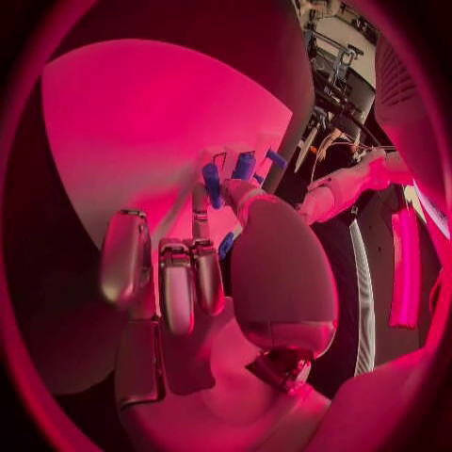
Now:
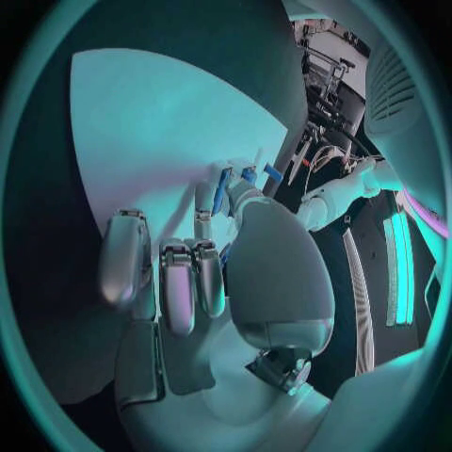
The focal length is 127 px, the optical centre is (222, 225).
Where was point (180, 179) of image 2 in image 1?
[173, 172]
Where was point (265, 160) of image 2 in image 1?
[267, 145]
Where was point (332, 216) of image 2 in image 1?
[339, 207]
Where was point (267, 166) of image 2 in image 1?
[270, 151]
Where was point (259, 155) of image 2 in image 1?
[260, 140]
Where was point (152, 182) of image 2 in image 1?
[141, 178]
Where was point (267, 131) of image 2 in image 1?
[271, 115]
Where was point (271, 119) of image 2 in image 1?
[275, 102]
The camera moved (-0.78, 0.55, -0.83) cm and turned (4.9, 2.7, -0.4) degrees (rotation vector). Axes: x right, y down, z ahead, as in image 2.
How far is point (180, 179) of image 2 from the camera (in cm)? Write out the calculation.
Same point in image 1: (173, 172)
Lens distortion: too large to triangulate
Estimated depth ~ 10.6 cm
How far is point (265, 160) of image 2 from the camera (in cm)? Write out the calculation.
Same point in image 1: (267, 145)
Lens distortion: too large to triangulate
Estimated depth ~ 24.8 cm
